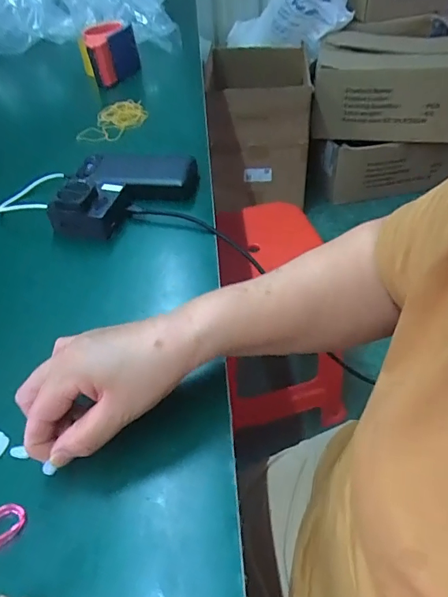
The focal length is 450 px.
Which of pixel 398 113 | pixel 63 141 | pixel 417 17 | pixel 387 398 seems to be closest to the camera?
pixel 387 398

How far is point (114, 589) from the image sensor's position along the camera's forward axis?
0.287m

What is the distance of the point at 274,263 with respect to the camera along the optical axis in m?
0.931

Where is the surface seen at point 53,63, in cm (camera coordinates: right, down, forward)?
(-38.2, -52.9, 100.2)

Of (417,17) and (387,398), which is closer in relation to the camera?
(387,398)

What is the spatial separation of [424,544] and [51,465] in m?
0.238

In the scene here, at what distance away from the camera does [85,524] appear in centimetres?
31.5

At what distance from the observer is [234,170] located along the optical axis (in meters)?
1.698

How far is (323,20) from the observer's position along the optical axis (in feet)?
5.917

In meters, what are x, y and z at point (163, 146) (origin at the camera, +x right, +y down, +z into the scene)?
(-0.136, -0.344, 1.007)

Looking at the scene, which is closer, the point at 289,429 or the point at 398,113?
the point at 289,429

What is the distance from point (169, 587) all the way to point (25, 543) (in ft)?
0.347

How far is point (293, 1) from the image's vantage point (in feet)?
5.474

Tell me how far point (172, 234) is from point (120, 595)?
1.222 ft

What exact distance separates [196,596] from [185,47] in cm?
99.7

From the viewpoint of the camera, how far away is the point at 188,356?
31.5cm

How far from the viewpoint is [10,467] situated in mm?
345

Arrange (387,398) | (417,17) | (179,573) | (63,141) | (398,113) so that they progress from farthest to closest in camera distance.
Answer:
(417,17) > (398,113) > (63,141) > (179,573) > (387,398)

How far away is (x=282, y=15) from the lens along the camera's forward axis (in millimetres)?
1721

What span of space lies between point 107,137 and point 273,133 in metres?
0.995

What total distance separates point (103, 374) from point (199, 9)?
216.0 cm

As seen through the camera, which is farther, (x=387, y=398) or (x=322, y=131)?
(x=322, y=131)

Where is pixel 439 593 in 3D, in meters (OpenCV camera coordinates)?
(0.090, 0.123, 0.186)
